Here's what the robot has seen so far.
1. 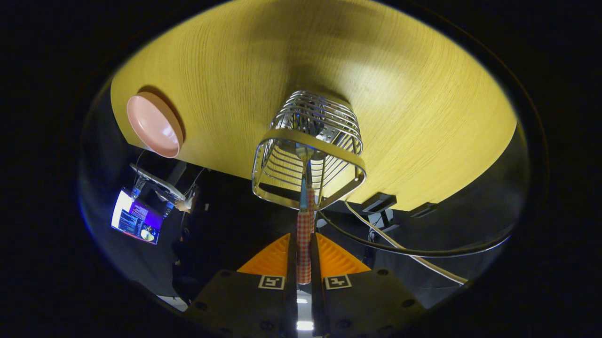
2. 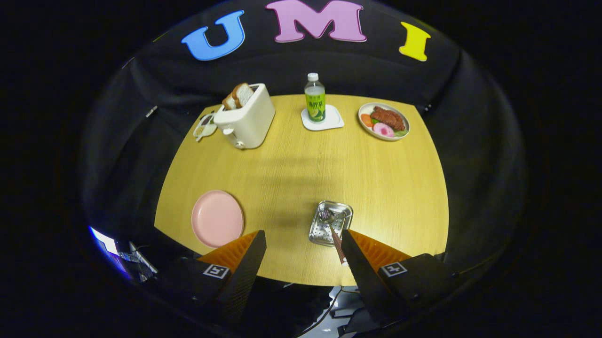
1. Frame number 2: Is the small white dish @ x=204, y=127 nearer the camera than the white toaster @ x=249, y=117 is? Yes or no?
No.
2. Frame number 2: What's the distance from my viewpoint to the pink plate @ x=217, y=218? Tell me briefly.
About 39.8 cm from the camera.
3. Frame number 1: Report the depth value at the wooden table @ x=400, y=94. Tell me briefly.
11.9 cm, roughly.
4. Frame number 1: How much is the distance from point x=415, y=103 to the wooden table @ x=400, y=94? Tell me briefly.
2.5 cm or so.
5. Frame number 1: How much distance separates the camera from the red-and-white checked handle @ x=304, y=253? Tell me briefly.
It's roughly 11.2 cm from the lens.
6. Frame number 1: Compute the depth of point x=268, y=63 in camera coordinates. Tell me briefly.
About 11.9 cm.
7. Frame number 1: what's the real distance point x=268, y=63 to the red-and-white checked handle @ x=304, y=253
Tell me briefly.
Best guess: 21.6 cm.
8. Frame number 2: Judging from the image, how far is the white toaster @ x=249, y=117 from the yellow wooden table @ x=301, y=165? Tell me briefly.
The distance is about 21.7 cm.
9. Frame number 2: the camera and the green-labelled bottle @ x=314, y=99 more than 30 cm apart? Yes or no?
Yes.
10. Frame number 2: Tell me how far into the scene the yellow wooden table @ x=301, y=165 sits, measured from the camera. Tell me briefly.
The depth is 44.2 cm.
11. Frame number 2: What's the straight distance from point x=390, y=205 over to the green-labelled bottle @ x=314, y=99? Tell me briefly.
38.5 cm or so.
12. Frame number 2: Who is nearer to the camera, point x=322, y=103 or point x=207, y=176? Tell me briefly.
Point x=322, y=103.
